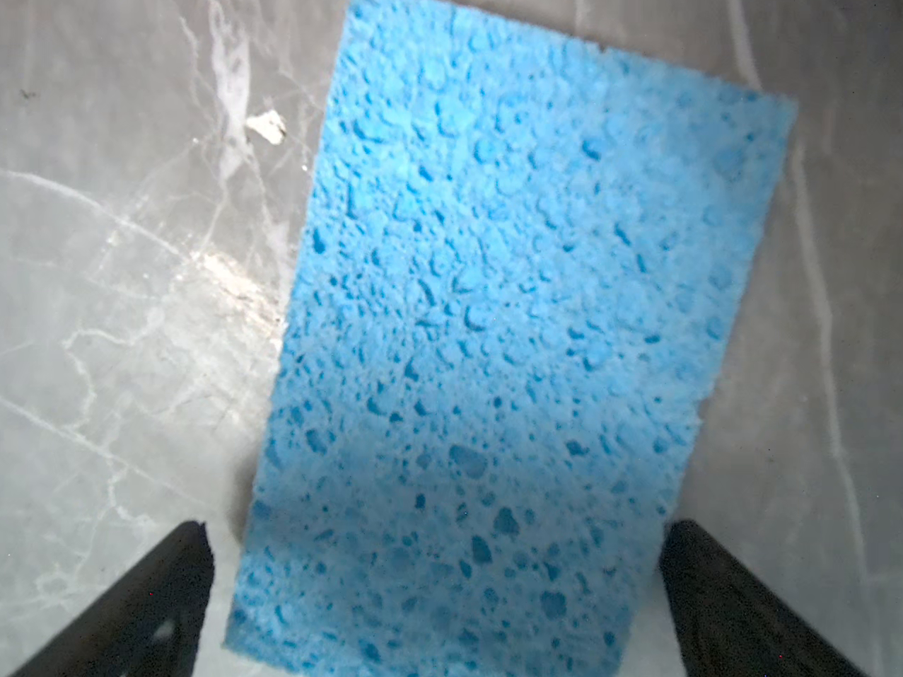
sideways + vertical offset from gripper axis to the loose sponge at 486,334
0.009 m right, 0.042 m up.
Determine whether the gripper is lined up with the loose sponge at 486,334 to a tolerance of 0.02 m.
No.
